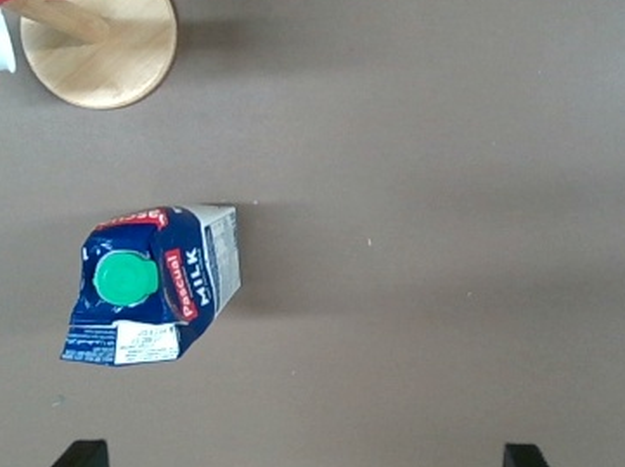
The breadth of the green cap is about 1.4 inches.
